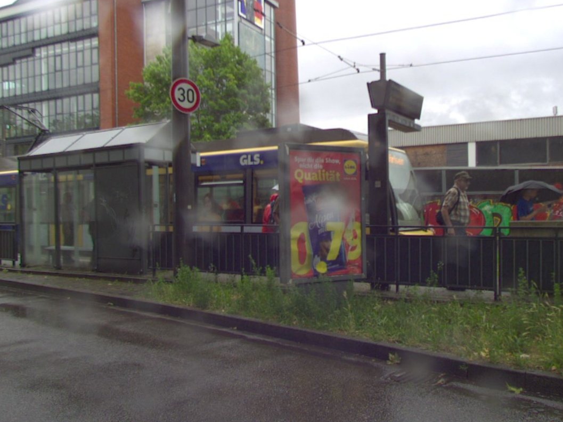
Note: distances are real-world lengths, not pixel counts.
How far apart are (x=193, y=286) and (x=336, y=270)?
2.22 meters

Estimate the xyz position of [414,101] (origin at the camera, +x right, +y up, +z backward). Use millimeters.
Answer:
(2232, 1785, -8834)

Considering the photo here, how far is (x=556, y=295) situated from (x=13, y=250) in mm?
11855

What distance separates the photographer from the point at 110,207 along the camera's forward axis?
11.0 meters

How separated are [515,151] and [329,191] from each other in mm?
17289

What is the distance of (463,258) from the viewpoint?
7290mm

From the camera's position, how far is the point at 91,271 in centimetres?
1165

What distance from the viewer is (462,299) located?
282 inches

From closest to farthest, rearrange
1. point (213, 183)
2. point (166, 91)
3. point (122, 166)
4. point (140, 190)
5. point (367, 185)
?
1. point (367, 185)
2. point (166, 91)
3. point (140, 190)
4. point (122, 166)
5. point (213, 183)

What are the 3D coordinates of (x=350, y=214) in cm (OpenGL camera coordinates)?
(99, -5, -750)

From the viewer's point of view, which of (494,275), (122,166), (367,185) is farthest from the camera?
(122,166)

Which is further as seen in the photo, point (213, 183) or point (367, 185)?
point (213, 183)

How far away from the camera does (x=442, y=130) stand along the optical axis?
2314 cm

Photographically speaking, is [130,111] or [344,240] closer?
[344,240]

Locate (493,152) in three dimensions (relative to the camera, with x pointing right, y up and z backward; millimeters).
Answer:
(9043, 2430, -22346)

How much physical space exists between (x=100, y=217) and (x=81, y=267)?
1371 millimetres

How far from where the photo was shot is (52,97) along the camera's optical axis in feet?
134

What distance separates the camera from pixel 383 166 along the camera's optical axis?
801cm

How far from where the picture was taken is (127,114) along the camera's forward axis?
3951 cm

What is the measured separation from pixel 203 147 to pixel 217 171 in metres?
0.97

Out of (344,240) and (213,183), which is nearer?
(344,240)

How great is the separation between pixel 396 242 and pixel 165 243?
462 centimetres

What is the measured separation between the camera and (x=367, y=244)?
24.9ft
